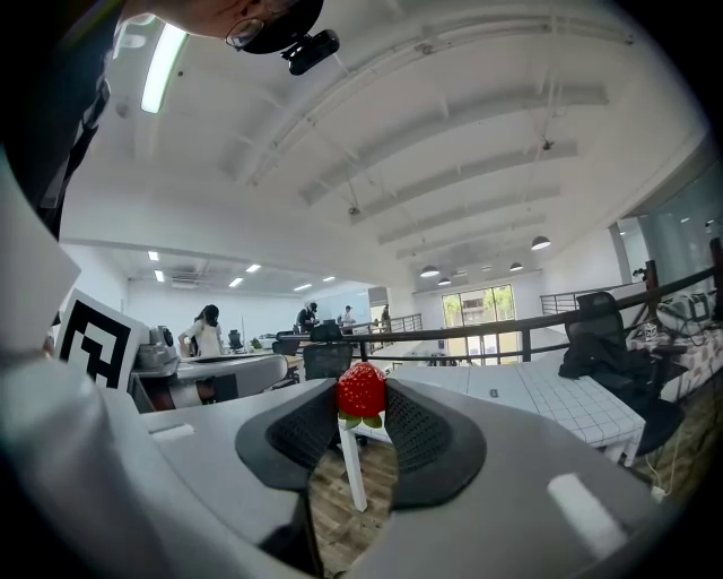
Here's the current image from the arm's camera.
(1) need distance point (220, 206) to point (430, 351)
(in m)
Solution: 7.46 m
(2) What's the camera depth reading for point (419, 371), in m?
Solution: The depth is 1.11 m.
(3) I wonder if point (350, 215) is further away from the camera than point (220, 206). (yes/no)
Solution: Yes.
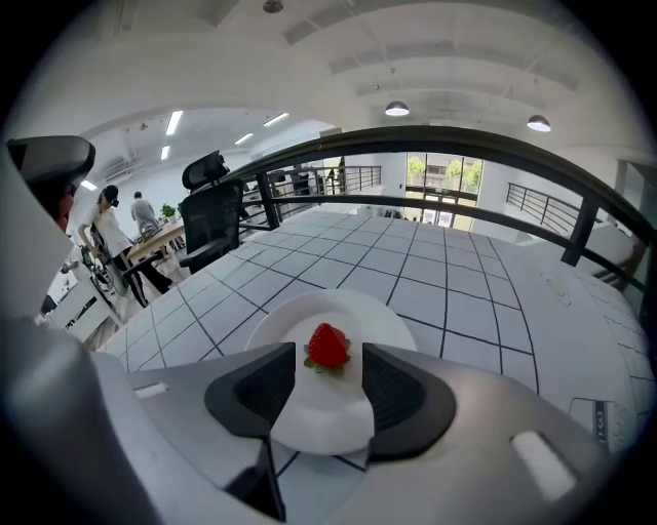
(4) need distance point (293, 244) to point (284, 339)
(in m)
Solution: 0.22 m
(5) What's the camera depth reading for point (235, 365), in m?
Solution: The depth is 0.06 m.
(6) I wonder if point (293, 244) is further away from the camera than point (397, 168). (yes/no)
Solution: No.
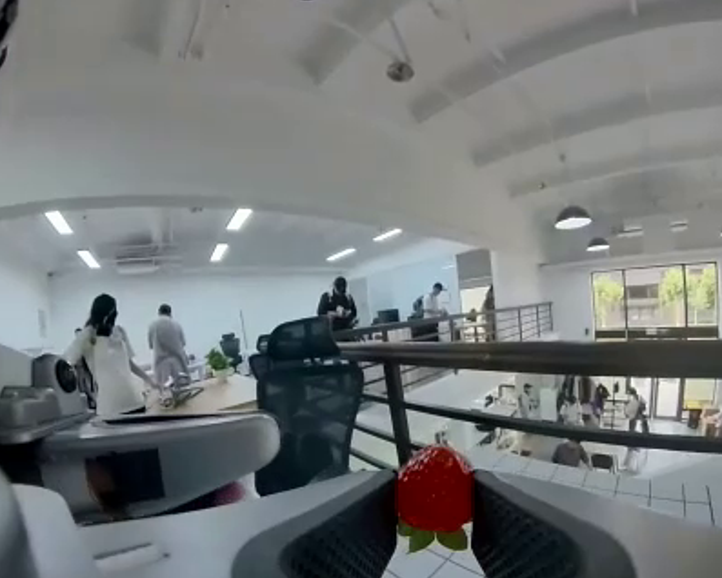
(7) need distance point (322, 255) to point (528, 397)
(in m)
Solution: 5.70 m
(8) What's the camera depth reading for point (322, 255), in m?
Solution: The depth is 6.43 m.
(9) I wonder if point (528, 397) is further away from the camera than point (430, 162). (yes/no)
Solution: Yes.
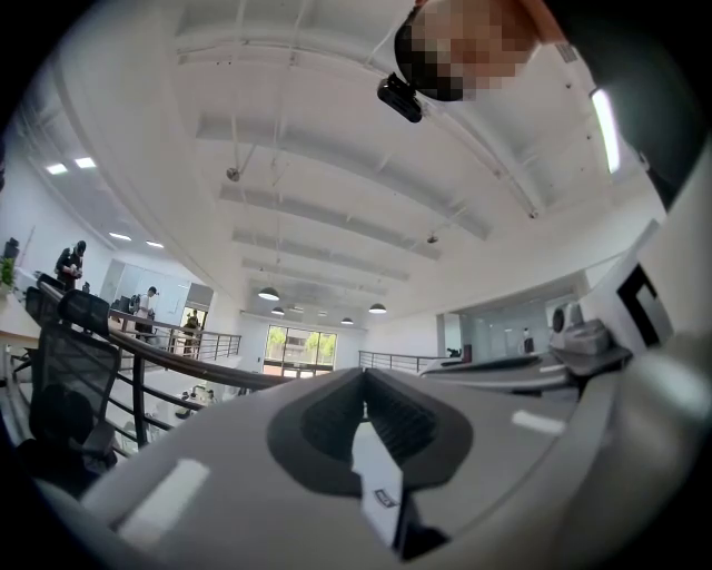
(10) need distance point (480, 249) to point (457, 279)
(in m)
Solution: 0.94 m
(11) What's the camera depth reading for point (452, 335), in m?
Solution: The depth is 5.05 m.
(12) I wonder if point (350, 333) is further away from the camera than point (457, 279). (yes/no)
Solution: Yes.
